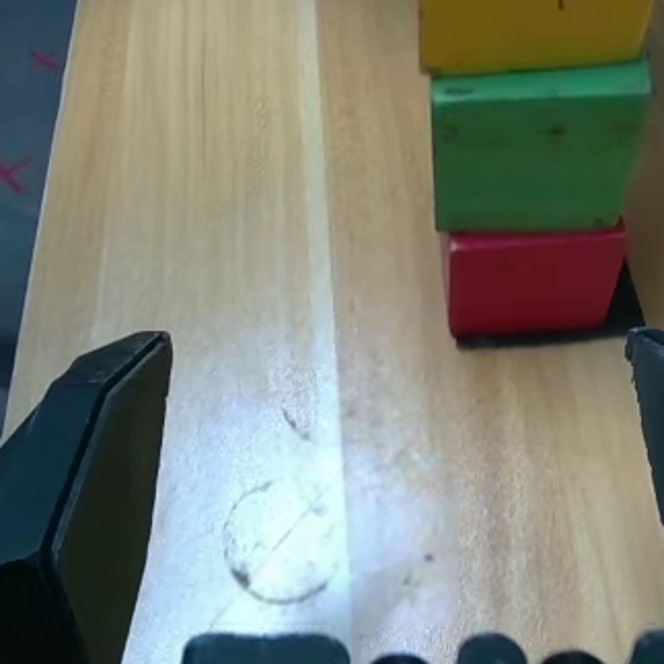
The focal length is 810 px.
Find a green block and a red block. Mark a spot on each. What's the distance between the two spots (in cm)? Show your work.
Green block: at (541, 140), depth ≈ 15.4 cm
Red block: at (537, 282), depth ≈ 19.0 cm
Offset in the image plane ≈ 2.7 cm
Depth offset = 19.0 − 15.4 = 3.6 cm
Distance = √(offset in the image plane² + depth offset²) = √(2.7² + 3.6²) = 4.5 cm
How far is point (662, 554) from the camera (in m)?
0.177
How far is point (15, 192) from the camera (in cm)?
131.8
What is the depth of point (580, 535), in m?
0.181
